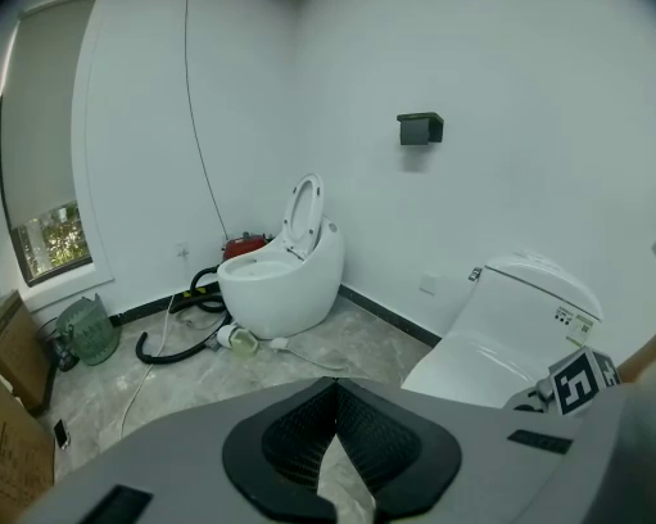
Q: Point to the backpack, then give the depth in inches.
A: This photo doesn't show any backpack.
Q: Point to a black hose.
A: (x=184, y=355)
